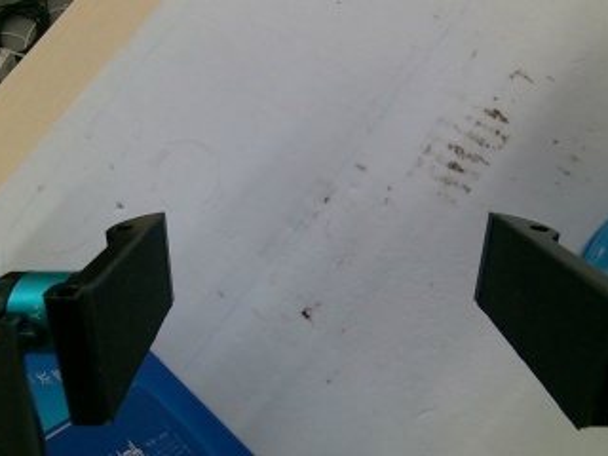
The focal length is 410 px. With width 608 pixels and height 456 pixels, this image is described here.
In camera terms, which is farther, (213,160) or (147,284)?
(213,160)

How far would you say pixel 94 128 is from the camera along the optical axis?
12.26 inches

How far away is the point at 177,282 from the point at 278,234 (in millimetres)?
76

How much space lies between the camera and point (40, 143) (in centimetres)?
31.5

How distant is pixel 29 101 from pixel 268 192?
0.753 ft

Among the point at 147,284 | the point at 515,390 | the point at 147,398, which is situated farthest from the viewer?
the point at 515,390

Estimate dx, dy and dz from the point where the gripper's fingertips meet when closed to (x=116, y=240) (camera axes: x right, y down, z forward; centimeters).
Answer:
(-4.7, -0.5, -2.4)

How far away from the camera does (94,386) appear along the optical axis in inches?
2.81

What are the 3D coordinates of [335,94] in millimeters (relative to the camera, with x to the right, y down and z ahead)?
(22, -95, 293)

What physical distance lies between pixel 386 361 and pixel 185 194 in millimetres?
175

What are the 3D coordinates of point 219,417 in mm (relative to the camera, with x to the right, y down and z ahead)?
(-53, 119, 256)

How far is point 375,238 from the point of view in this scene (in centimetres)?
26.9

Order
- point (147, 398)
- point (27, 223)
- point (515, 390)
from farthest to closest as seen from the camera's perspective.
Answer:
point (27, 223) > point (515, 390) > point (147, 398)

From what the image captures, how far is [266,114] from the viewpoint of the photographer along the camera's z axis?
0.296m

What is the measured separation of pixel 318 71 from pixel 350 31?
0.039 m

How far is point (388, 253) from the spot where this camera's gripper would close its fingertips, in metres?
0.160

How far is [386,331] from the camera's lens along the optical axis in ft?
0.840

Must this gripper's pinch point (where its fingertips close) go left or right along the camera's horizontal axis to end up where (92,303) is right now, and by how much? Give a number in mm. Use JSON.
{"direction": "left", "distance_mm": 42}

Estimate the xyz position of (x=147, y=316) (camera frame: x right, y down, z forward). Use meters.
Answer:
(-0.036, 0.020, 0.092)

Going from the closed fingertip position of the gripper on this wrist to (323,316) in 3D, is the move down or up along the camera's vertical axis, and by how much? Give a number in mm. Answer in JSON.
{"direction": "down", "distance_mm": 48}

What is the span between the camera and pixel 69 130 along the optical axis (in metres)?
0.314

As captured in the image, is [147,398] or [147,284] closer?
[147,284]

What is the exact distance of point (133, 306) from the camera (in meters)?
0.085

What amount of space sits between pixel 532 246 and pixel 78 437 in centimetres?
17.1

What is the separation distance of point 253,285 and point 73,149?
179mm

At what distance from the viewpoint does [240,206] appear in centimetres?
28.4

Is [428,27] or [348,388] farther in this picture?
[428,27]
